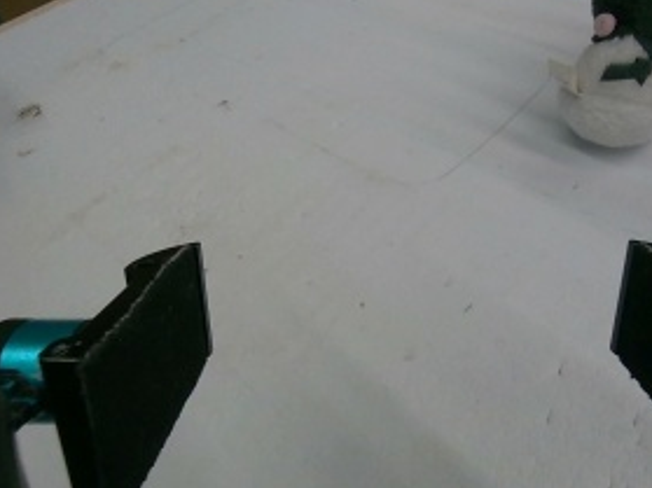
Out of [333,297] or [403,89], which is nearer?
[333,297]

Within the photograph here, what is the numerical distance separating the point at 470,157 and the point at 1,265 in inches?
9.97

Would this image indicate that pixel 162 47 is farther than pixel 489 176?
Yes

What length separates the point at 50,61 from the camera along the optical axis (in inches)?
17.30

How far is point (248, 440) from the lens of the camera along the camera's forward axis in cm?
18.3

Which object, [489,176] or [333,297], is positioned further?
[489,176]

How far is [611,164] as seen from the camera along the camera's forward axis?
0.796 ft

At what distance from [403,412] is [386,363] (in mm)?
20

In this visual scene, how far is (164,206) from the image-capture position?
0.281 m

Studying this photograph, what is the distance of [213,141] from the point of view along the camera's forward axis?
314 millimetres

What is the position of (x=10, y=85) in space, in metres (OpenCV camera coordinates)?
(-0.253, -0.128, 0.424)

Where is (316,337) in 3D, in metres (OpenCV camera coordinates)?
(-0.003, 0.038, 0.206)

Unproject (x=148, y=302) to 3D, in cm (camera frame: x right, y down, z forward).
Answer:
(-2.8, 0.9, 8.2)

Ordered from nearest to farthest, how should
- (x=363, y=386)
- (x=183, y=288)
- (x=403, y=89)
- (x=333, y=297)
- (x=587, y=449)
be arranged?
(x=183, y=288) < (x=587, y=449) < (x=363, y=386) < (x=333, y=297) < (x=403, y=89)

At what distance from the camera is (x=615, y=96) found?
220 millimetres

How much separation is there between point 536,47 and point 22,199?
1.086 ft

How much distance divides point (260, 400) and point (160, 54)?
318mm

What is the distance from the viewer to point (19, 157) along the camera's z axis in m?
0.345

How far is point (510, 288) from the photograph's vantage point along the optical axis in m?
0.206

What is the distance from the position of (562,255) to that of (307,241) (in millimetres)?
114

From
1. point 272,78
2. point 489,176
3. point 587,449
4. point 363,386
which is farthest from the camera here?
point 272,78

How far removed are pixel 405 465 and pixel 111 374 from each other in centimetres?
12.3

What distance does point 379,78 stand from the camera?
32.6cm
